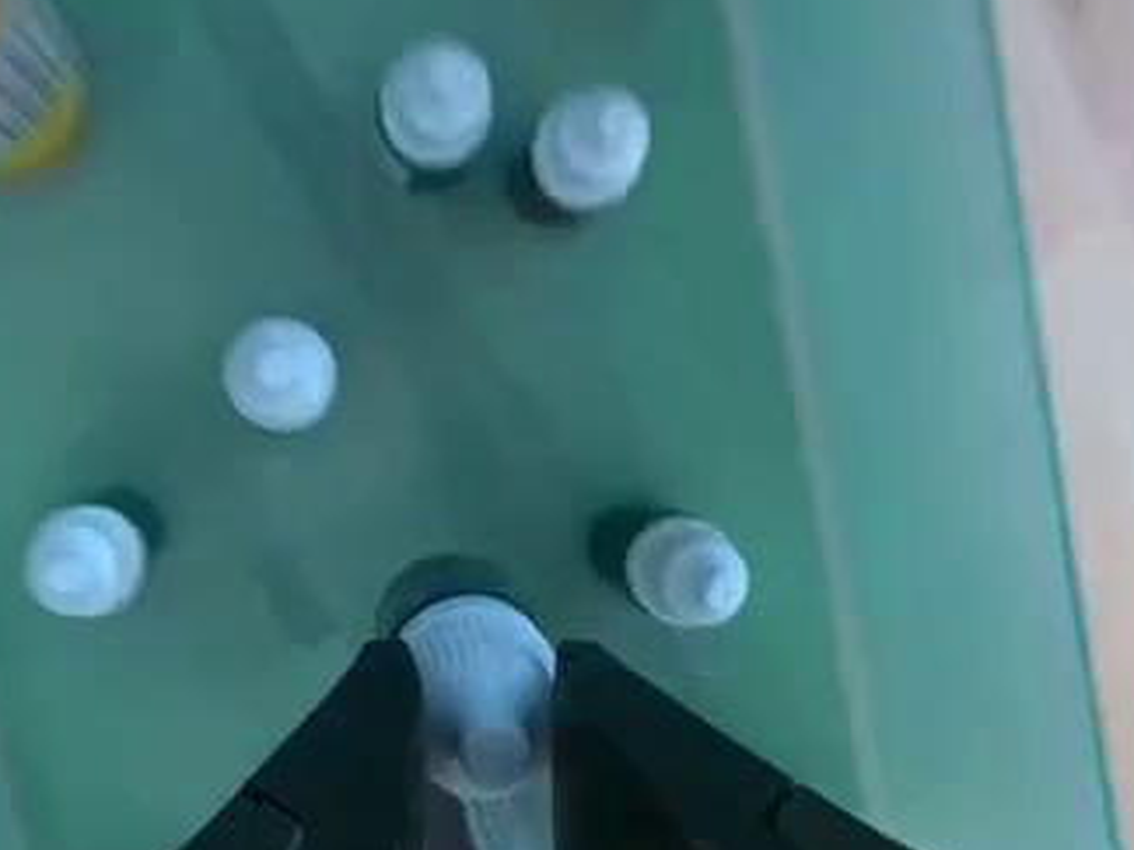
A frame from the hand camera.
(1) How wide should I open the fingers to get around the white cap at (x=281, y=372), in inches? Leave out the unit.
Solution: 0.7
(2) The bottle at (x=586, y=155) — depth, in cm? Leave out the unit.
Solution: 17.4
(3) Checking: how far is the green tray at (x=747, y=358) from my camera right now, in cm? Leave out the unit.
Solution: 22.1
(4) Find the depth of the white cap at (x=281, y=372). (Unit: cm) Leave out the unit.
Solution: 17.7
